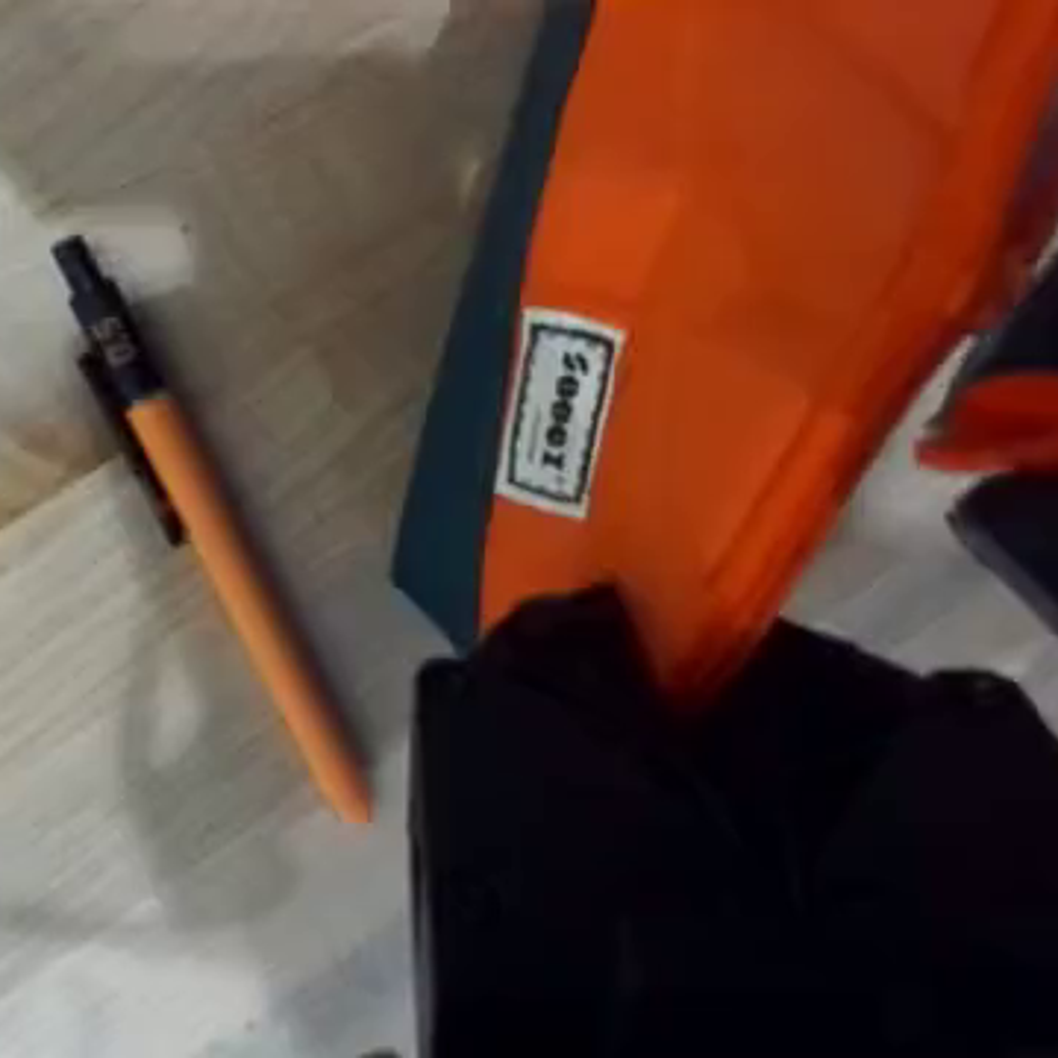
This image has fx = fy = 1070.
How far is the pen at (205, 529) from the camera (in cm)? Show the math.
Real span: about 14.5 cm
Endpoints: (56, 244), (358, 822)
Span in the image = sqrt((358 - 56)^2 + (822 - 244)^2) = 652 px
Depth = focal length * real span / span in the image = 1070 * 14.5 / 652 = 23.8 cm
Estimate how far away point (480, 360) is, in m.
0.22
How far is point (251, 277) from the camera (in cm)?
22.2
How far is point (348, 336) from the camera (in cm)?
23.0
